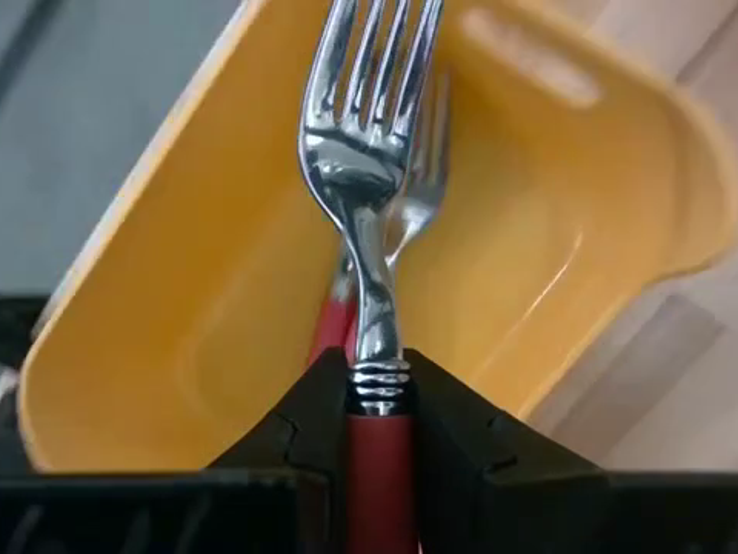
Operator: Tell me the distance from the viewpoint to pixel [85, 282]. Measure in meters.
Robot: 0.151 m
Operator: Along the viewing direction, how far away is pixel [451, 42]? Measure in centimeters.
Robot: 17.1 cm
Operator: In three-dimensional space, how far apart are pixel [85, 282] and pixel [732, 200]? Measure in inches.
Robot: 7.1 in
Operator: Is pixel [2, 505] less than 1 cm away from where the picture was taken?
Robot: no
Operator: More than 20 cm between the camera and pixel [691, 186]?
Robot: no
